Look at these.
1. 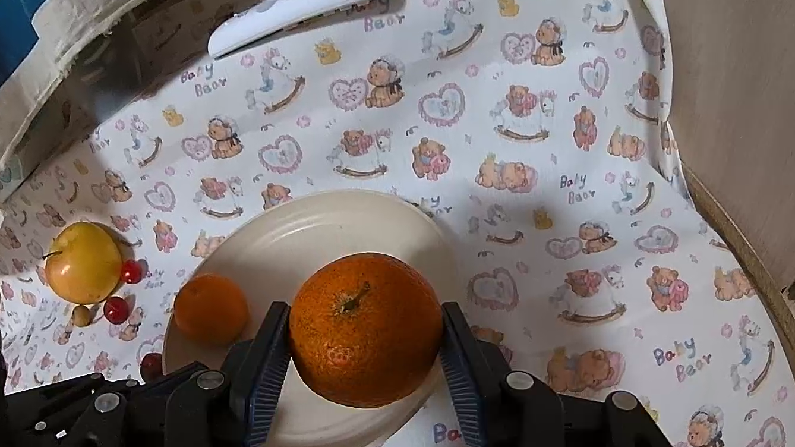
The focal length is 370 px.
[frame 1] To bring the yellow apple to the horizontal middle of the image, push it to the right.
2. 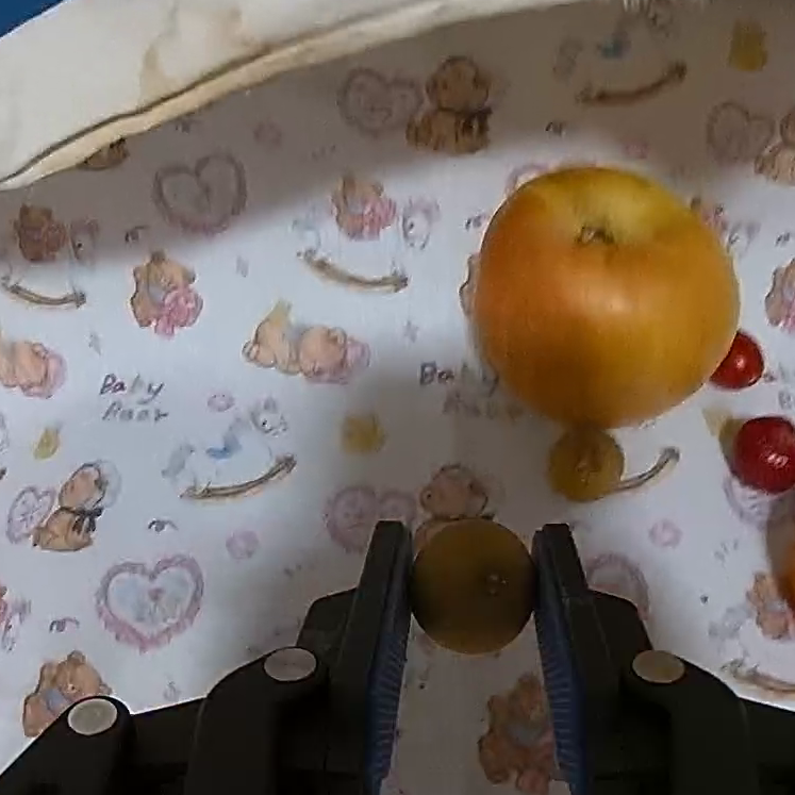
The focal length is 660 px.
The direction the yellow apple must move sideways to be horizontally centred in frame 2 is left.
